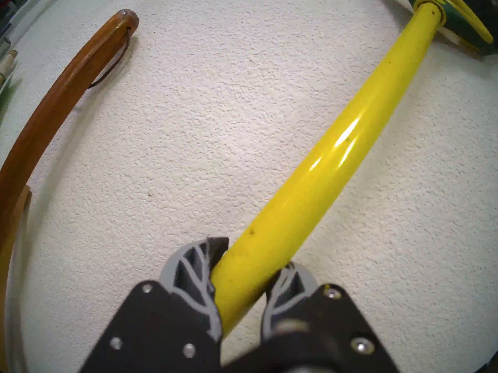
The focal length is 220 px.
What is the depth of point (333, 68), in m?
0.177
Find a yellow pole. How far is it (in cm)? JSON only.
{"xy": [272, 239], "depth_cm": 9.4}
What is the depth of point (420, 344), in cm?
12.6
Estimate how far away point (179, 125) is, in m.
0.193
